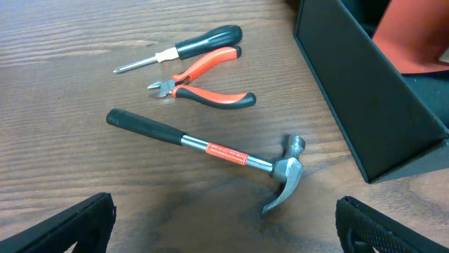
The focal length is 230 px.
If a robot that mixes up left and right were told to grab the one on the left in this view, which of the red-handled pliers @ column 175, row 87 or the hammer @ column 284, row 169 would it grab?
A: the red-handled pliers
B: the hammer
B
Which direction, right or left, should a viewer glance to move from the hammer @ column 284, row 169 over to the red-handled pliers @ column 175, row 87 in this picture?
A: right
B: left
B
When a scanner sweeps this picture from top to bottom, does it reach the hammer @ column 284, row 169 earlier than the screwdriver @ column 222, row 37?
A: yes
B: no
B
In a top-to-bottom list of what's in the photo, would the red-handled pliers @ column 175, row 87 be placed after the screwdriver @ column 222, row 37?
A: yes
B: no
A
